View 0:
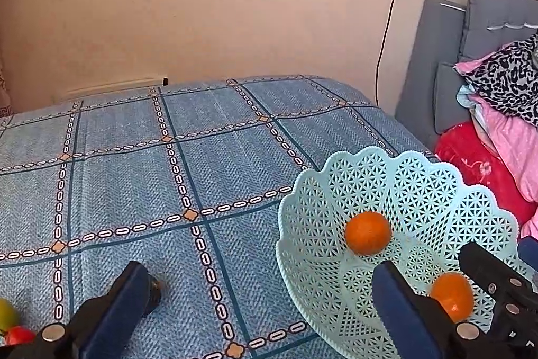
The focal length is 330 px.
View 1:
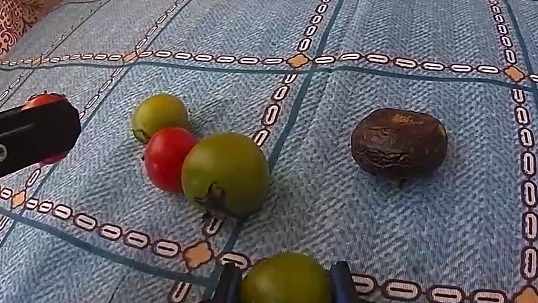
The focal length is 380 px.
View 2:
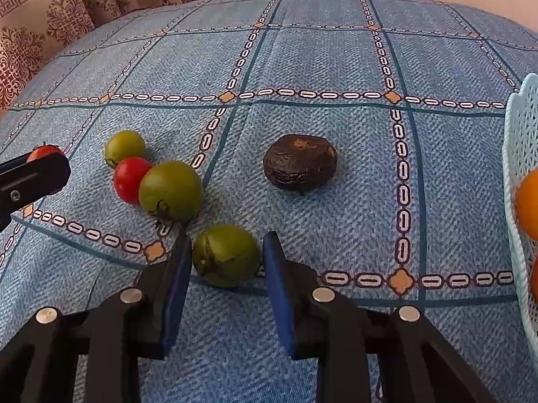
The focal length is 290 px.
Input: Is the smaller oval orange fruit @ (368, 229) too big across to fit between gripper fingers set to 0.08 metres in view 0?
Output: no
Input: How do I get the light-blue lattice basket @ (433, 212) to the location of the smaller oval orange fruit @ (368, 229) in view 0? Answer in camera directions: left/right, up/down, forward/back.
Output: left by 0.081 metres / down by 0.008 metres / back by 0.031 metres
